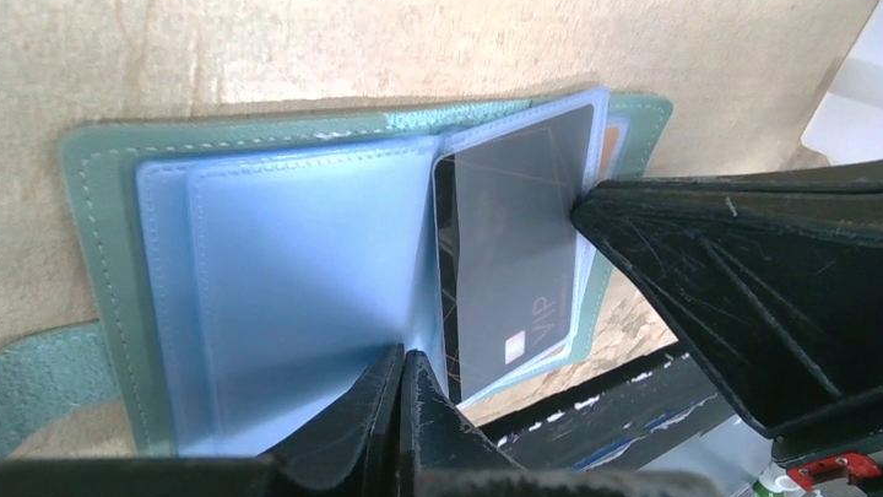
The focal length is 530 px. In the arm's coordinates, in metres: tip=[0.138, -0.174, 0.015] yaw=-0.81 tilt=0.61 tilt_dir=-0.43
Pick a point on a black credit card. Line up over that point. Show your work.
Black credit card: at (509, 181)
Where the gripper would land: (397, 349)
Offset right in the picture ≈ 0.036 m
Offset up in the picture ≈ 0.043 m
Picture right, in the arm's axes = (cos(yaw), sin(yaw)) = (cos(-0.81), sin(-0.81)) = (0.689, -0.724)
Picture up, in the arm's axes = (-sin(yaw), cos(yaw)) = (0.724, 0.689)
Move = offset right × picture right + offset up × picture up = 0.036 × (0.689, -0.724) + 0.043 × (0.724, 0.689) = (0.056, 0.004) m
Goal = tip + move = (0.138, -0.174) + (0.056, 0.004) = (0.194, -0.170) m
Length of the move = √(0.056² + 0.004²) = 0.056 m
Lined up to begin with (within 0.02 m)? 0.056 ≥ 0.02, so no
